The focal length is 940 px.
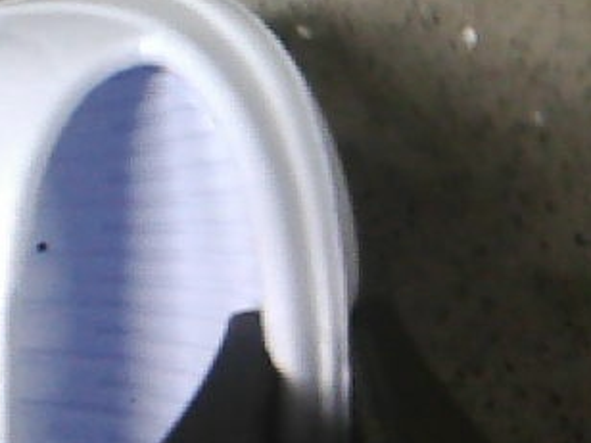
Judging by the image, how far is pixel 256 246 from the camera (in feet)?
0.354

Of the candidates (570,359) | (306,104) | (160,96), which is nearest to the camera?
(306,104)

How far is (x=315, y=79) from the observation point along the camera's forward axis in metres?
0.205

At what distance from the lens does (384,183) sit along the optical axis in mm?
193

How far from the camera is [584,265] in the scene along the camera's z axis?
17.4 centimetres

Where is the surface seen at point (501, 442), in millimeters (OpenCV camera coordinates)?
(37, 39, 175)

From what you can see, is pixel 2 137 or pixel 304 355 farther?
pixel 2 137

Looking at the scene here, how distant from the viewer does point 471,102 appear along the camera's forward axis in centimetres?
18.9

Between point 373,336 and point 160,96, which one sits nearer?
point 373,336

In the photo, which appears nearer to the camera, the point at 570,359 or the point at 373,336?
the point at 373,336

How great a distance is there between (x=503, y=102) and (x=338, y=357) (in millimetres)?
101

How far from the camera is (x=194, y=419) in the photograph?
9.1 cm

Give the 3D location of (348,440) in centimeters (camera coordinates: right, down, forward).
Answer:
(0.5, 1.9, 8.5)

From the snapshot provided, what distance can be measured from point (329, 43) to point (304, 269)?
10.9cm

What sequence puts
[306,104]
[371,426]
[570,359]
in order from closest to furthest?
[371,426] → [306,104] → [570,359]

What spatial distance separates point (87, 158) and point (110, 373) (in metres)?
0.033

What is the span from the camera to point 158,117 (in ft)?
0.459

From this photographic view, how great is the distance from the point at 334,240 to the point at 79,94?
47 millimetres

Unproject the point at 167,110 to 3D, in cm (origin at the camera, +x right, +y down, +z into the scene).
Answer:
(-1.9, -1.7, 13.9)

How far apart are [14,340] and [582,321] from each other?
0.330 ft

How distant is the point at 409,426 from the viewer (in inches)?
3.39

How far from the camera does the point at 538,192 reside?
0.180 metres
